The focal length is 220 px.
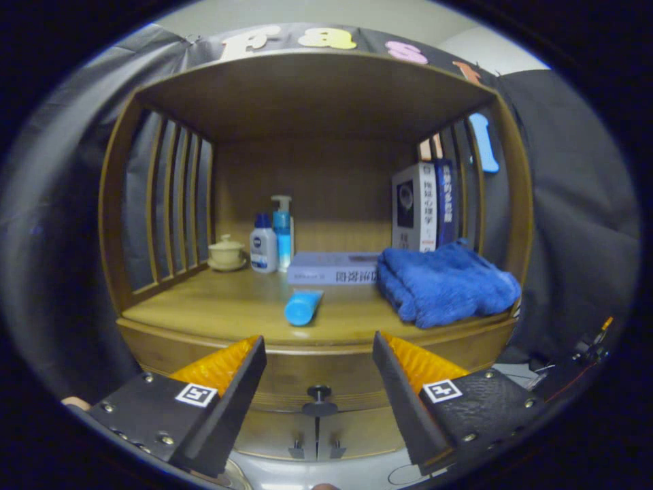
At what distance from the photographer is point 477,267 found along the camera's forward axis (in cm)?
25.5

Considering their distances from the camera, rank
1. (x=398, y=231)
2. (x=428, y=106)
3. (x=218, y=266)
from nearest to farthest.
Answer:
(x=428, y=106) → (x=218, y=266) → (x=398, y=231)

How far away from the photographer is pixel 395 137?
0.471 m

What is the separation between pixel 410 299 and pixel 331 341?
0.097m

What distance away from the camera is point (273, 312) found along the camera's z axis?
265 mm

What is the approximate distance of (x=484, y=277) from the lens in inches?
8.57

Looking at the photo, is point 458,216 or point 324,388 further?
point 458,216

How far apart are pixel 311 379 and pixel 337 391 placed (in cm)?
3.7

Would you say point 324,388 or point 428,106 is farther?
point 428,106

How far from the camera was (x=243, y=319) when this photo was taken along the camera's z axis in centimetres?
23.9

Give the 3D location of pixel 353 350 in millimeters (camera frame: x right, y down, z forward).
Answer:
(27, 117, 193)

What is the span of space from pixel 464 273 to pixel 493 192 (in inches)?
24.58

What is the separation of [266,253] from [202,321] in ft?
0.762

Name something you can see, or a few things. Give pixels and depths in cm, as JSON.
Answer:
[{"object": "folded blue towel", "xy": [445, 284], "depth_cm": 21.5}, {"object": "blue tube", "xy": [303, 307], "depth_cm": 22.5}, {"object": "bench", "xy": [220, 309], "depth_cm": 25.9}, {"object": "flat box", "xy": [332, 267], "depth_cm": 37.8}]

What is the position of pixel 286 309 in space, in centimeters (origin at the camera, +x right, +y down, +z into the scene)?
(-4.2, 7.9, 22.4)

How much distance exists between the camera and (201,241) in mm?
459

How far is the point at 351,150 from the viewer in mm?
514

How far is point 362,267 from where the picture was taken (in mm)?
379
